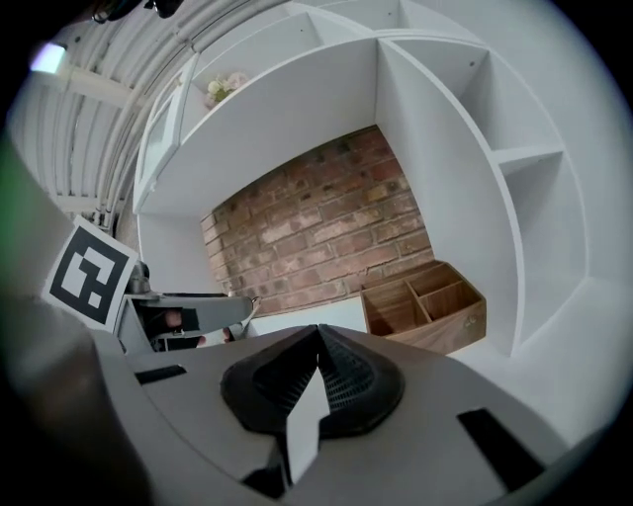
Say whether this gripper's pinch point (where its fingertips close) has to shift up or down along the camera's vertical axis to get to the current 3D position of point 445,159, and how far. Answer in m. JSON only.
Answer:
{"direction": "up", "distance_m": 0.186}

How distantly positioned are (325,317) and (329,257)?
0.176 metres

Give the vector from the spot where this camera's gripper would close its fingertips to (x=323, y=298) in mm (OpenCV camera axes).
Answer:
(25, 99, 358)

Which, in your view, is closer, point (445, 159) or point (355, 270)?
point (445, 159)

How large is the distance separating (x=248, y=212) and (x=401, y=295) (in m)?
0.542

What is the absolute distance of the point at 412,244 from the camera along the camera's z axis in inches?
15.29

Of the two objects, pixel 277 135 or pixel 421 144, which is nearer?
pixel 421 144

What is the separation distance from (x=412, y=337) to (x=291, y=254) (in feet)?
1.301

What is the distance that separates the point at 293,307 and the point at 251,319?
0.151 meters

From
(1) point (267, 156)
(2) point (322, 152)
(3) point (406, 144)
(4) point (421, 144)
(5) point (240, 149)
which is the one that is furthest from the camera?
(2) point (322, 152)

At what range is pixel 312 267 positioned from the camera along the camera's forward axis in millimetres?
469

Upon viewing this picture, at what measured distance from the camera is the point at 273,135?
0.927 feet

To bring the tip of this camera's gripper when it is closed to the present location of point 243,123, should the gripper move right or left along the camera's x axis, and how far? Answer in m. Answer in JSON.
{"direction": "left", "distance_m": 0.138}

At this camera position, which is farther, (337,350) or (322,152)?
(322,152)

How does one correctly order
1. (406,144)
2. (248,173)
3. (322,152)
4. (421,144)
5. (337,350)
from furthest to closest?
(322,152) > (248,173) > (406,144) > (421,144) > (337,350)

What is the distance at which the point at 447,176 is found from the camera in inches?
6.66

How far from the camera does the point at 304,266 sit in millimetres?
475

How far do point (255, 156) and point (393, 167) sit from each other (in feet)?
1.271

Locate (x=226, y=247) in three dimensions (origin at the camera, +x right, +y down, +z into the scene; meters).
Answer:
(-0.373, -0.016, 0.556)

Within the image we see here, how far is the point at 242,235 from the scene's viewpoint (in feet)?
1.738

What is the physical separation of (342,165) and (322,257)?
0.961 feet

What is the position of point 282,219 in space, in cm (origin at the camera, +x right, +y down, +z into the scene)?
(-11.9, -10.5, 48.3)

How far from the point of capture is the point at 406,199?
383mm

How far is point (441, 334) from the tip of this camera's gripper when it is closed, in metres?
0.211

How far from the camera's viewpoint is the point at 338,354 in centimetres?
7.9

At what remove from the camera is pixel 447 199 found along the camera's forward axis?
0.191 metres

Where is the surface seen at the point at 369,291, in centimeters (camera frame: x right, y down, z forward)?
(10.5, 8.2, 29.2)
